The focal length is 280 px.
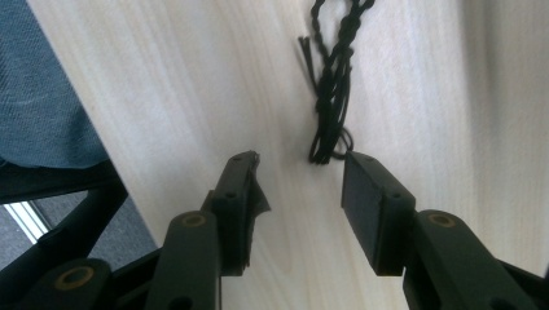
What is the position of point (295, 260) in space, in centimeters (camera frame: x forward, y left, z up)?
(15.4, -1.2, -5.8)

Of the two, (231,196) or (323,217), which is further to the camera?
(323,217)

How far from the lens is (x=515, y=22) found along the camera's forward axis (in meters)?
0.107

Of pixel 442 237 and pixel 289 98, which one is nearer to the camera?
pixel 442 237

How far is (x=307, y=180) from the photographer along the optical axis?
135 millimetres

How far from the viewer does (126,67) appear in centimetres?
12.0

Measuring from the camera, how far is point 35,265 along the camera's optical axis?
25.2 cm

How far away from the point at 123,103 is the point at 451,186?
15.7 cm

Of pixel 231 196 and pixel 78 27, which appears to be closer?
pixel 231 196

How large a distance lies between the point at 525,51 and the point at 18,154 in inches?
10.93

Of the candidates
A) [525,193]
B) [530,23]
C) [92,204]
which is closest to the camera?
[530,23]

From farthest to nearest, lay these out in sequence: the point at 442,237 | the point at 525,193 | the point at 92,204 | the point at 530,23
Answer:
the point at 92,204 → the point at 525,193 → the point at 530,23 → the point at 442,237

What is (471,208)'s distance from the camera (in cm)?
13.7

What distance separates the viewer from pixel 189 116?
0.126 m

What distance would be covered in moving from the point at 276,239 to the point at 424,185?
0.078 metres

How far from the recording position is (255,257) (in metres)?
0.154

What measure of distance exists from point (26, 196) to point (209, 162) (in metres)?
0.312

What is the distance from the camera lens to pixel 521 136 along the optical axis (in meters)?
0.123

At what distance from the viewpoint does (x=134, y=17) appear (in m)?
0.112

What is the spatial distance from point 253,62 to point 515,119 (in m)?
0.115

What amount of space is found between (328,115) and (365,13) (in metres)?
0.042

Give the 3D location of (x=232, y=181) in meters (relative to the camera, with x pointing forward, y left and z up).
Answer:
(0.082, 0.012, -0.008)

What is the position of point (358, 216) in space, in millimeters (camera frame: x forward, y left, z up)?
(88, -26, -19)
